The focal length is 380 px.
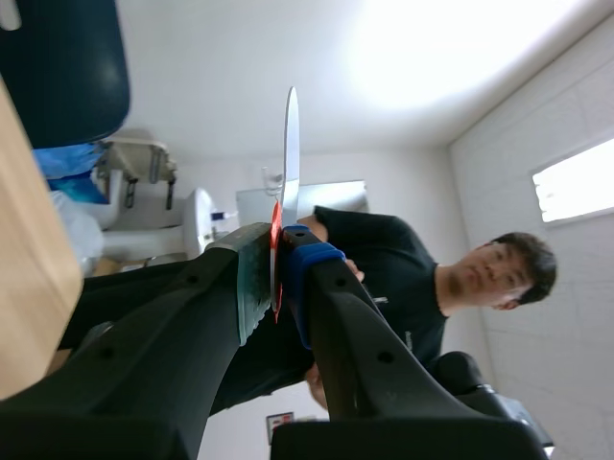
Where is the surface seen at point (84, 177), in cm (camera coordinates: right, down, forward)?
(-114.8, -25.3, 186.9)

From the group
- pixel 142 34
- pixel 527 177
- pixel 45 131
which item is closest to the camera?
pixel 45 131

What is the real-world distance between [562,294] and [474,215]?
861 millimetres

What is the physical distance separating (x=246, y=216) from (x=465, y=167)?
1670 mm

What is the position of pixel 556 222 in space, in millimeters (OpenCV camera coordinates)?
(1344, -29, 2047)

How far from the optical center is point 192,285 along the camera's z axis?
0.09 metres

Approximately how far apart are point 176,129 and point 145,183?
2.177ft

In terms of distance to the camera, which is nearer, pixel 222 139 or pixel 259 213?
pixel 222 139

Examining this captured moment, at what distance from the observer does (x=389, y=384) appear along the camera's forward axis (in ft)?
0.20

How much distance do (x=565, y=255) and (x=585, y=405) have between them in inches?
32.87

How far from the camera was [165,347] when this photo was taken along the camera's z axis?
0.228 ft

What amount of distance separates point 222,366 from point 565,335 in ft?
8.33

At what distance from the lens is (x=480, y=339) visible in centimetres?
283.7

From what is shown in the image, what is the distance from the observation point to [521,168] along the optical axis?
2242 mm

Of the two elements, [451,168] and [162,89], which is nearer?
[162,89]

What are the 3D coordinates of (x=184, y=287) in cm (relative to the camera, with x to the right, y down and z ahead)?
(-2.9, 1.3, 8.5)

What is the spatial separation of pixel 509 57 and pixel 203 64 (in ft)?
4.72

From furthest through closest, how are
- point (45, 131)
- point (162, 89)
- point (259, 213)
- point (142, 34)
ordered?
point (259, 213) > point (162, 89) > point (142, 34) > point (45, 131)

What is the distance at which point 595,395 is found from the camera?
1.96m

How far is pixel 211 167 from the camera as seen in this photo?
2.68m

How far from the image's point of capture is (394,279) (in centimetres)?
90.2

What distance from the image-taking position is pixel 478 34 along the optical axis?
62.59 inches

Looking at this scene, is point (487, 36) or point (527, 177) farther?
point (527, 177)
